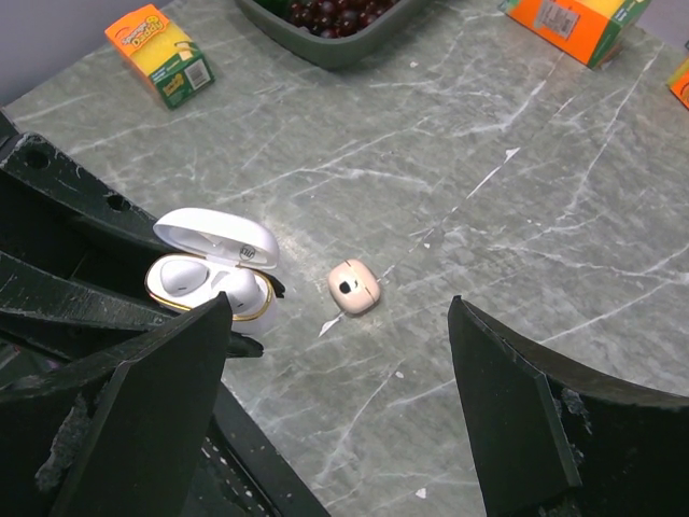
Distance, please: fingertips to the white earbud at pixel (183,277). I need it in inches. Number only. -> 2.6
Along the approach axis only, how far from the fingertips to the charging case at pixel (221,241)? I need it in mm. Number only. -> 30
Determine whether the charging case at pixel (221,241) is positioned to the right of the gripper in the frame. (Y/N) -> N.
